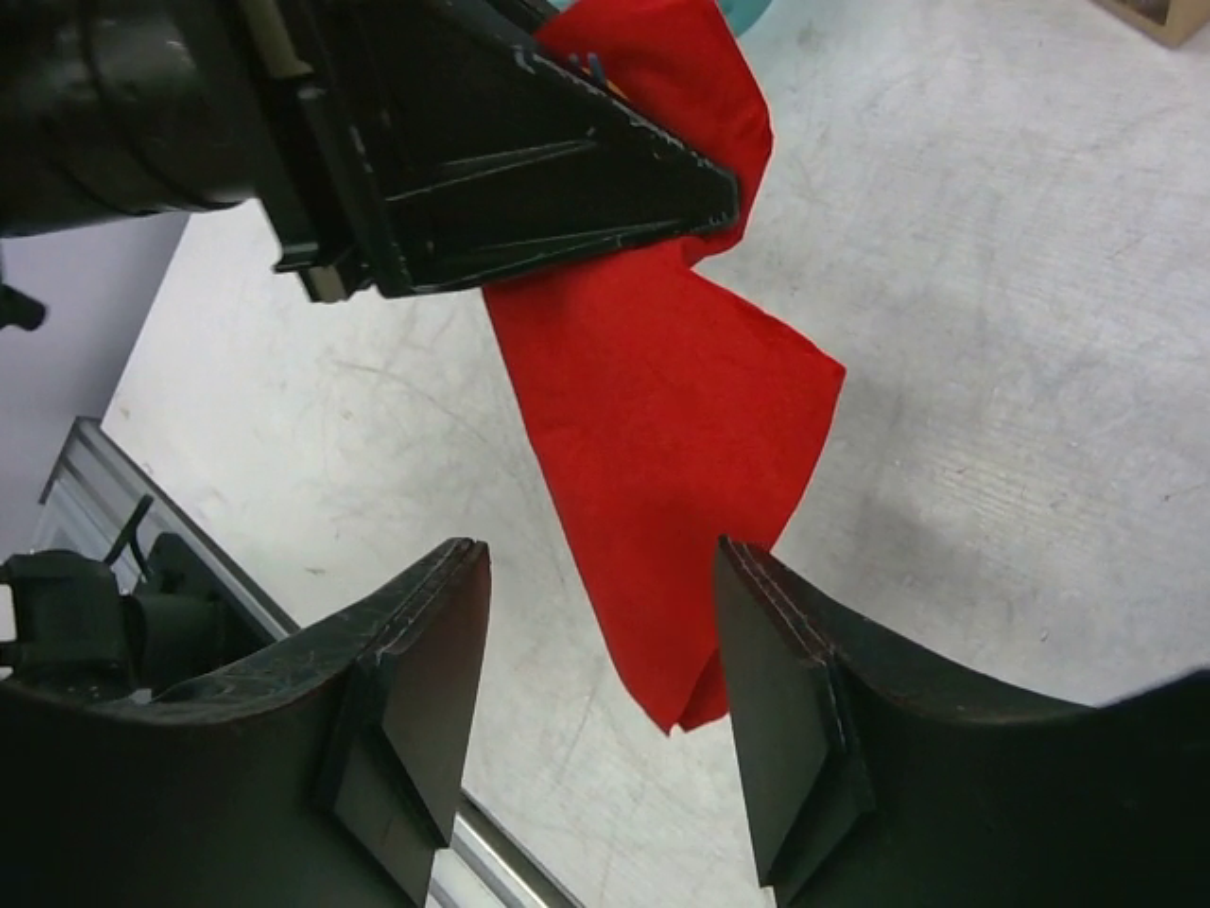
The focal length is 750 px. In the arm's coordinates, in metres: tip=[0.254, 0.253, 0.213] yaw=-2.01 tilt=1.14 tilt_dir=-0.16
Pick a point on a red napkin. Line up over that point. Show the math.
Red napkin: pixel (677, 407)
Going straight down, the gripper lands at: (691, 557)
Offset right in the image ≈ 0.005 m
Offset up in the image ≈ 0.036 m
Image right, in the arm's axes = (cos(yaw), sin(yaw)) = (cos(-2.01), sin(-2.01)) = (-0.425, -0.905)
Image up, in the arm's axes = (-sin(yaw), cos(yaw)) = (0.905, -0.425)
Move = offset right × image right + offset up × image up = 0.005 × (-0.425, -0.905) + 0.036 × (0.905, -0.425) = (0.030, -0.020) m
Target = tip + move = (0.254, 0.253) + (0.030, -0.020) = (0.284, 0.233) m
Distance to move = √(0.030² + (-0.020)²) = 0.036 m
Lined up before moving (within 0.02 m)? 0.036 ≥ 0.02, so no
